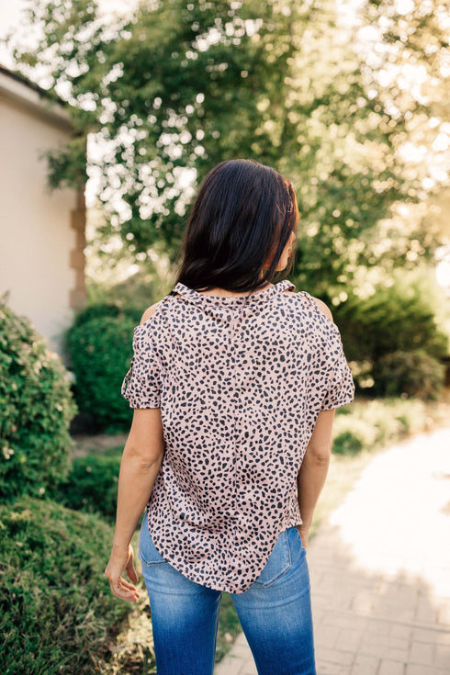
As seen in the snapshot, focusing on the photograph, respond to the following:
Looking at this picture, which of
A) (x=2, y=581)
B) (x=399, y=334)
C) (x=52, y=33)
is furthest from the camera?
(x=399, y=334)

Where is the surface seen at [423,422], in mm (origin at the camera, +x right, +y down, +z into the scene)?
(3065, 1317, 8828)

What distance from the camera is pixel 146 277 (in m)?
10.6

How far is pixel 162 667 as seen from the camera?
1.44m

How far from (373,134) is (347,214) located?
929mm

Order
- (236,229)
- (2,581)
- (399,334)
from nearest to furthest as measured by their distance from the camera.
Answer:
(236,229)
(2,581)
(399,334)

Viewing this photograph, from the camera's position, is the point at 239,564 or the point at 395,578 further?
the point at 395,578

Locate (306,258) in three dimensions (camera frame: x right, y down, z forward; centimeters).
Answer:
(102, -99, 716)

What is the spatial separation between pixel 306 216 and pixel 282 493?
5.87 metres

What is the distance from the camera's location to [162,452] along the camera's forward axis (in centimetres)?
141

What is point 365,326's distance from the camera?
448 inches

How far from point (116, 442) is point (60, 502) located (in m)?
2.18

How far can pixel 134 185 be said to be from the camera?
6449 millimetres

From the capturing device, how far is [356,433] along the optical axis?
7.23 meters

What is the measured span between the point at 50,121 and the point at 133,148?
1.01 metres

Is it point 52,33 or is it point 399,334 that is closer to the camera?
point 52,33

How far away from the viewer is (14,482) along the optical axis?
3488mm

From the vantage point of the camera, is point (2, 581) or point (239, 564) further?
point (2, 581)

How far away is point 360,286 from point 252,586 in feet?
24.6

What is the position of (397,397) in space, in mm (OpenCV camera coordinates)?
(3096, 1073, 10297)

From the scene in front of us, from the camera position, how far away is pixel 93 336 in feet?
21.5

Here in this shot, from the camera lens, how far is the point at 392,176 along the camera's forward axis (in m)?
6.75

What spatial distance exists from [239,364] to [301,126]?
270 inches
